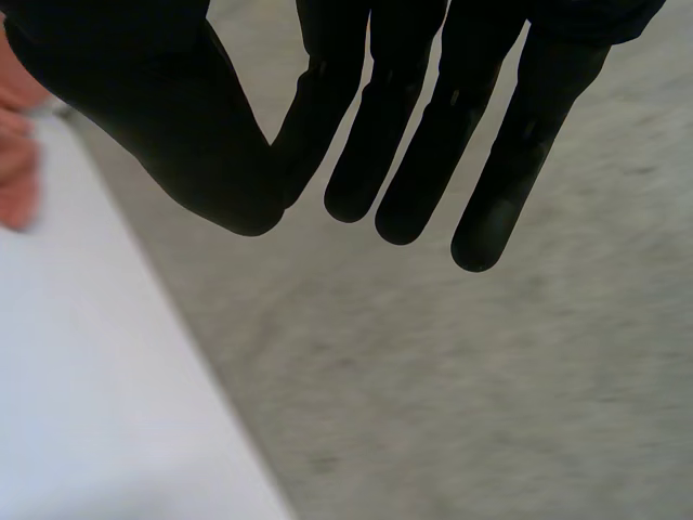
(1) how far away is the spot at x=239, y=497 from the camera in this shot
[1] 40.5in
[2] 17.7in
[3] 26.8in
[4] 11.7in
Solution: 2
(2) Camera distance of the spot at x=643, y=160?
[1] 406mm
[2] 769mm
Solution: 1
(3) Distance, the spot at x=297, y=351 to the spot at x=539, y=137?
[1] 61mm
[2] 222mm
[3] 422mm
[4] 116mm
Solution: 3
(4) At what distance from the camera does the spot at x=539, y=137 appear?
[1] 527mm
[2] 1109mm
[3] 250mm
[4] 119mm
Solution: 4
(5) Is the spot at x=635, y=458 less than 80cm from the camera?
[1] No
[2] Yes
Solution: 2
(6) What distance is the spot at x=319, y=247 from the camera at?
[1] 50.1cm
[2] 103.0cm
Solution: 1
